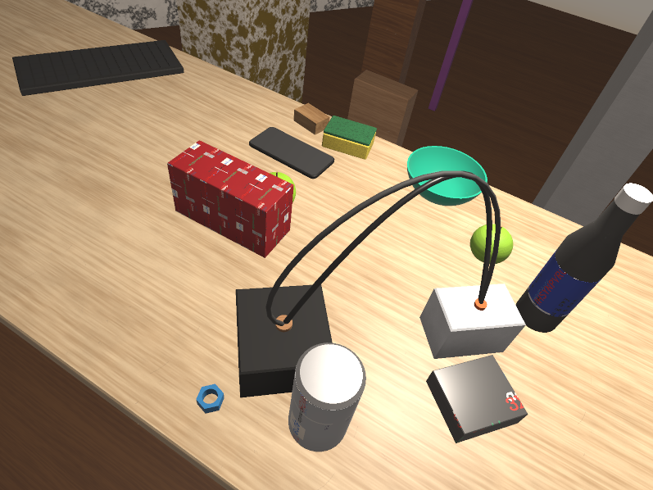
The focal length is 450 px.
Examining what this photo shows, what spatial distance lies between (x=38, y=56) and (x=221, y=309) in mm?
717

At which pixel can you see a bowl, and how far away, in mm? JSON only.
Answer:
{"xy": [446, 161], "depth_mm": 816}

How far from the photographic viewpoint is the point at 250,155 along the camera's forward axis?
803 millimetres

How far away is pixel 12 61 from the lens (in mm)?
912

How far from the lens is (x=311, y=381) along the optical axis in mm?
407

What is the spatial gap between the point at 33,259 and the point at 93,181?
0.538 feet

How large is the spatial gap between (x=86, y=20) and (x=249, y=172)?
2.482 ft

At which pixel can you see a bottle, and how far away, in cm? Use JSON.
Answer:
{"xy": [581, 261], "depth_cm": 52.4}

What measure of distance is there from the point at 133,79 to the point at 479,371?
83.8 cm

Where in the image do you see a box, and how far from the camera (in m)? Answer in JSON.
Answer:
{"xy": [475, 398], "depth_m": 0.515}

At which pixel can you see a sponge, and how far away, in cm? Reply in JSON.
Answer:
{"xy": [348, 137], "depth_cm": 81.2}

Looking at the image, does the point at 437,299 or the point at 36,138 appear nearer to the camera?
the point at 437,299

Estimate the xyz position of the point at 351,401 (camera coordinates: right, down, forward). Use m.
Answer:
(0.022, 0.139, 0.402)

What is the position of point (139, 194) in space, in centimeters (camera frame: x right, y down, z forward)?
(-29.1, -7.9, 70.7)

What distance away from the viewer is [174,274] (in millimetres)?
614

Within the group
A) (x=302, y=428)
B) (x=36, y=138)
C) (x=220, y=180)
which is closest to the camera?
(x=302, y=428)

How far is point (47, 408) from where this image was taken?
52.58 inches

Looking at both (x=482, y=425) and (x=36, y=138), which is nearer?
(x=482, y=425)

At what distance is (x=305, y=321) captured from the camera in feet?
1.699

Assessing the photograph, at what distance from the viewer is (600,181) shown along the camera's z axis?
1.506 meters

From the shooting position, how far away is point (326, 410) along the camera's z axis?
39.8 centimetres
